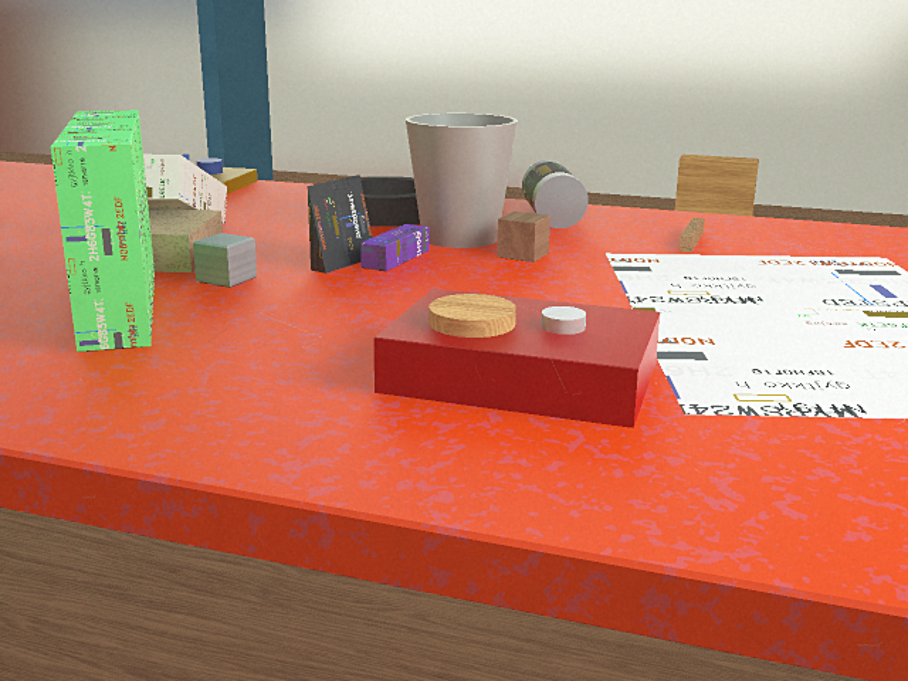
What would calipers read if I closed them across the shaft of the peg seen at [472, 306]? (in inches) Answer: 1.7
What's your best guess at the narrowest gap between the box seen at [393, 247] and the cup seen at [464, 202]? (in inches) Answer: 0.6
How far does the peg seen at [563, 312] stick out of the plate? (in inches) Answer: 0.3
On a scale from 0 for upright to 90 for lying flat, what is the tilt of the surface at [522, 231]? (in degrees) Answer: 0
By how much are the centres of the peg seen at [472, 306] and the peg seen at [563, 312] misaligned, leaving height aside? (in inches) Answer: 1.8
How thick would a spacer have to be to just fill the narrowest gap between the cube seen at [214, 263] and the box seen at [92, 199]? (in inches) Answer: 1.1
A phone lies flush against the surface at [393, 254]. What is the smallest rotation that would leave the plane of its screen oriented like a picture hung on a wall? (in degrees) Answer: 0
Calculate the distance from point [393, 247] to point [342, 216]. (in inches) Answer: 1.7
